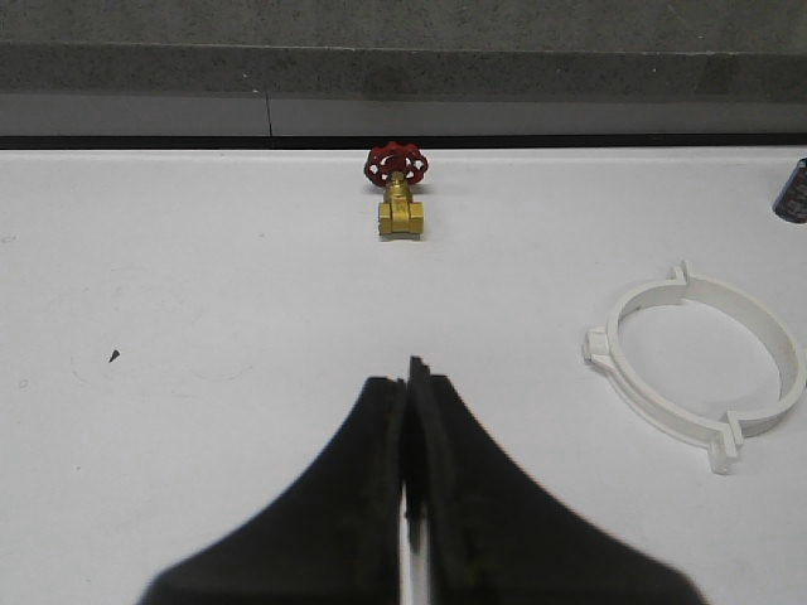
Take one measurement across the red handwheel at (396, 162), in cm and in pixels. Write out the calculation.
Real size ≈ 5.1 cm
Endpoints: (364, 165), (427, 160)
Size in the image = sqrt((427 - 364)^2 + (165 - 160)^2) = 63 px
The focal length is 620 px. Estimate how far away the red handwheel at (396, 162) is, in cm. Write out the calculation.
Distance = focal length * real size / size in the image = 620 * 5.1 / 63 = 50.2 cm
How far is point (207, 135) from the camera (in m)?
0.555
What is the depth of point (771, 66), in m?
0.523
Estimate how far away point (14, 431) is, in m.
0.351
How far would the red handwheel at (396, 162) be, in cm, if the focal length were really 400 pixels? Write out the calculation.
Distance = focal length * real size / size in the image = 400 * 5.1 / 63 = 32.4 cm
